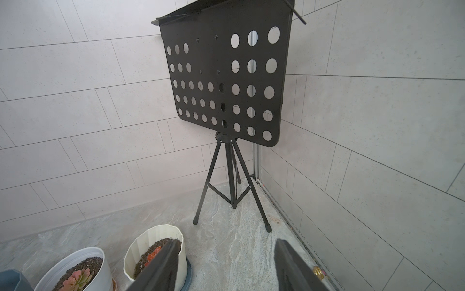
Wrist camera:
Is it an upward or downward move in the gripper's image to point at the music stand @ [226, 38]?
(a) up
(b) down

(a) up

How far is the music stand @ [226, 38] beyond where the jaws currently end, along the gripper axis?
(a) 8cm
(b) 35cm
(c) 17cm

(b) 35cm

